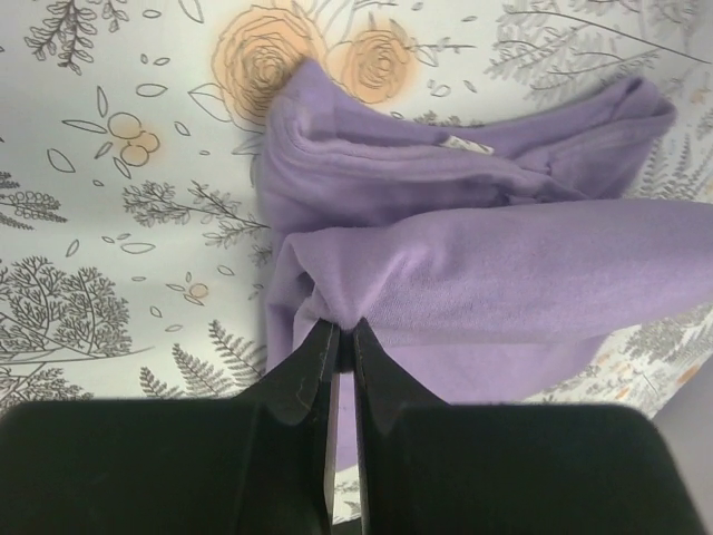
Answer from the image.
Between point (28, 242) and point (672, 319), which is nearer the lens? Point (28, 242) sits closer.
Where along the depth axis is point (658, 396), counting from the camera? Estimated at 621 mm.
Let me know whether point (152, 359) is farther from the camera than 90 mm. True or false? true
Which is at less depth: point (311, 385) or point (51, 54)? Point (311, 385) is the nearer one.
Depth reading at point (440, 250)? Looks like 146 mm.
